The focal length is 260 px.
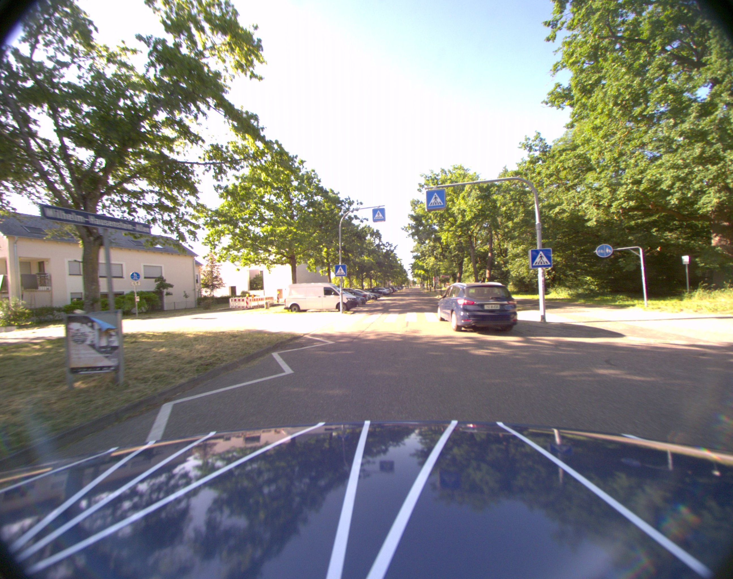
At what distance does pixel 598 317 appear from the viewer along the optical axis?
11113 mm

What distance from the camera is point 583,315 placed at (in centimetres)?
1164

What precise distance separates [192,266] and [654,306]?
139 feet

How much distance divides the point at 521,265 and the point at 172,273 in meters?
38.0

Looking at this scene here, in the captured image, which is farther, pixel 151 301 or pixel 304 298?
pixel 151 301

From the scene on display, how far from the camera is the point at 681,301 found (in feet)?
45.8

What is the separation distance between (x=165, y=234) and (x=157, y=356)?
3.81 meters

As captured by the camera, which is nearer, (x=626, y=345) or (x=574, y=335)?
(x=626, y=345)

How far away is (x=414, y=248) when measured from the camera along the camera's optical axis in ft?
137

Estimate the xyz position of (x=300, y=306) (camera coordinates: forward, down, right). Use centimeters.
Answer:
(1800, 95, -470)

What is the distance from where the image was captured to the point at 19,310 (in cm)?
1899

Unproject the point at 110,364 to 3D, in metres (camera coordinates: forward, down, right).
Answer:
(3.85, 1.08, -3.85)

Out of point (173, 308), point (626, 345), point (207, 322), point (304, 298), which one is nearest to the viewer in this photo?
point (626, 345)

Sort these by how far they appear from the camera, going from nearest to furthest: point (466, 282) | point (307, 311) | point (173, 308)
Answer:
point (307, 311), point (173, 308), point (466, 282)

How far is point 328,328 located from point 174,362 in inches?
246

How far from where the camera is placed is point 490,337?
8.10 meters

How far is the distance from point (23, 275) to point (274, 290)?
3182 cm

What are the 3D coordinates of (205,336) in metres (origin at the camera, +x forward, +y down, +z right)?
(9.66, 1.65, -6.09)

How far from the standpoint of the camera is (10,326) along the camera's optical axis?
18588 millimetres

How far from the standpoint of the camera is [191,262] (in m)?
33.4

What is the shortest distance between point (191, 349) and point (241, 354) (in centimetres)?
162

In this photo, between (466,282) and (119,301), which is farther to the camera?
(466,282)

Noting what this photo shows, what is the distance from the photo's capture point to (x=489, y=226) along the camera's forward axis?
18623 millimetres
